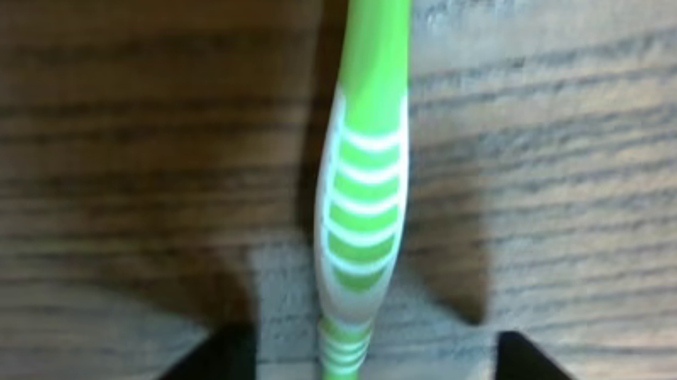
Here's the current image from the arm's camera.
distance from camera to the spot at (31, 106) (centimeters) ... 8.1
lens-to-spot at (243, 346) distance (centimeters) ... 9.1
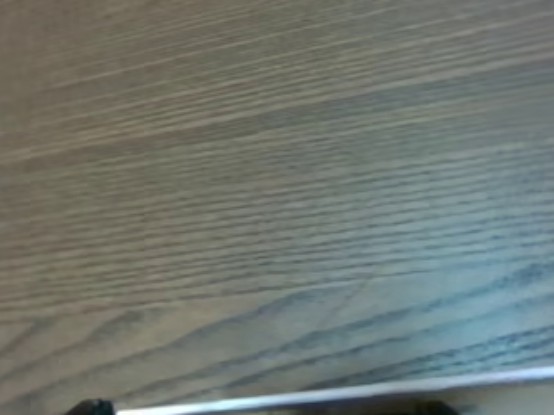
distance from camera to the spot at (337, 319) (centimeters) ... 25.2
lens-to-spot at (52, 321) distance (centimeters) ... 27.7
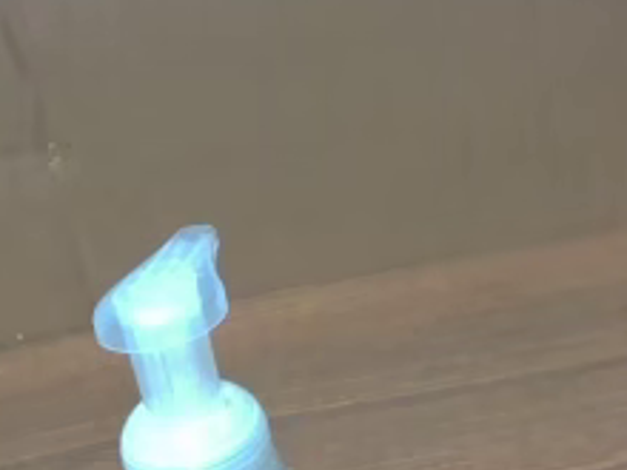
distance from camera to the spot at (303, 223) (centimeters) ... 60.9
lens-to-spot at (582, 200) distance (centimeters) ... 62.3
